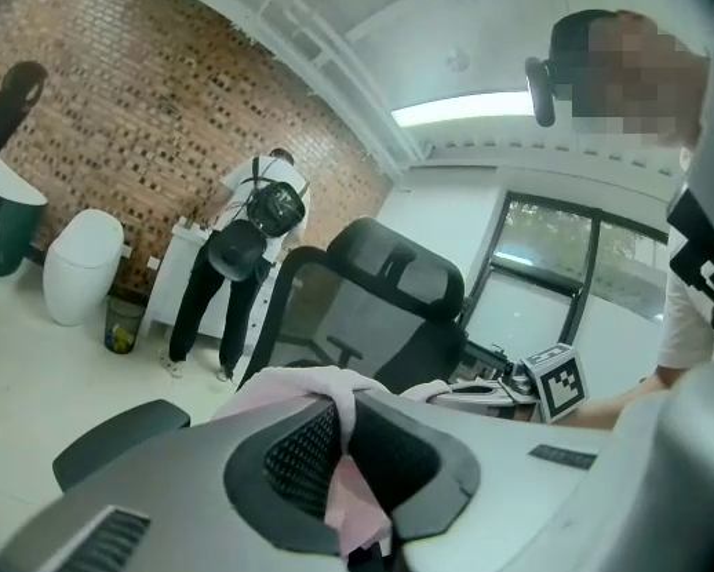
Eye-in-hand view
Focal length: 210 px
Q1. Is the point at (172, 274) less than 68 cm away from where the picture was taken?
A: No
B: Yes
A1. A

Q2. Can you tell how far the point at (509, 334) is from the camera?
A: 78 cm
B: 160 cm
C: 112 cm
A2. B

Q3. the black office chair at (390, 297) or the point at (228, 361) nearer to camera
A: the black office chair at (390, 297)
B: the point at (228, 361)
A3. A

